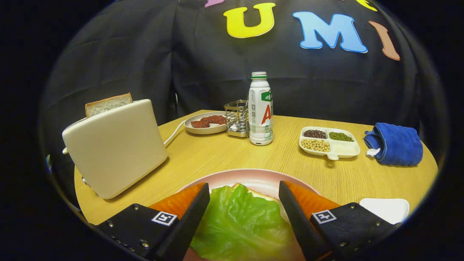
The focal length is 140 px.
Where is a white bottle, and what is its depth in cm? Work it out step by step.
Location: (259, 104)
Endpoints: (248, 108), (272, 108)
Apparent size = 272 − 248 = 24 px
Physical size ≈ 5.8 cm
Depth = focal length × physical size ÷ apparent size = 140 × 5.8 ÷ 24 = 33.8 cm
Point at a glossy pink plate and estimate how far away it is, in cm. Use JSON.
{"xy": [261, 180], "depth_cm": 20.0}
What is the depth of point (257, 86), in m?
0.305
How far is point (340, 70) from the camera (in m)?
0.488
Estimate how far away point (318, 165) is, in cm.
24.5
